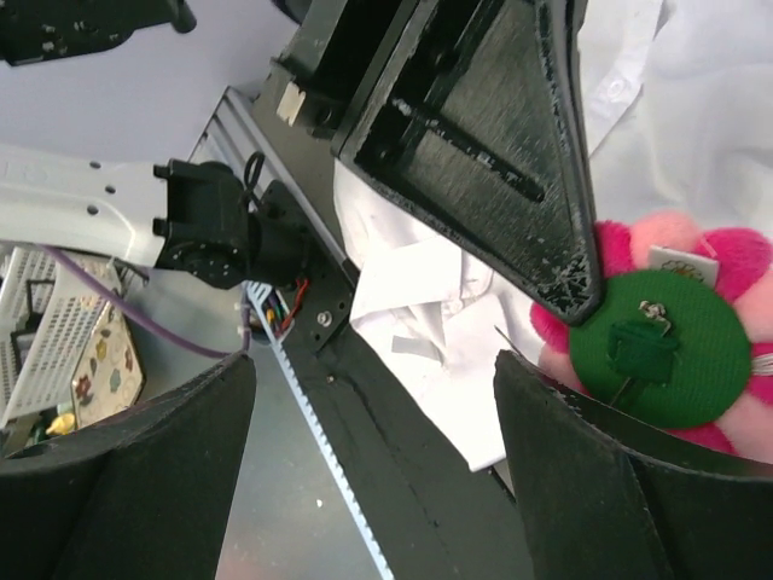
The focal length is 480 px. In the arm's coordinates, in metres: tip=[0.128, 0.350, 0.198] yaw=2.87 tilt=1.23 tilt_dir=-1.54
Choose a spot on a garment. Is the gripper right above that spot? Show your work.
Garment: at (683, 141)
Where the gripper would land: (573, 383)
Offset right in the picture ≈ 0.078 m
Offset up in the picture ≈ 0.114 m
Picture right, in the arm's axes = (cos(yaw), sin(yaw)) = (cos(2.87), sin(2.87)) = (-0.963, 0.268)
Picture up, in the arm's axes = (-sin(yaw), cos(yaw)) = (-0.268, -0.963)
Move = offset right × picture right + offset up × picture up = 0.078 × (-0.963, 0.268) + 0.114 × (-0.268, -0.963) = (-0.106, -0.089) m
Target = tip + move = (0.128, 0.350) + (-0.106, -0.089) = (0.022, 0.261) m
Distance to move = √((-0.106)² + (-0.089)²) = 0.138 m
Lined up (within 0.02 m)? 0.138 ≥ 0.02, so no
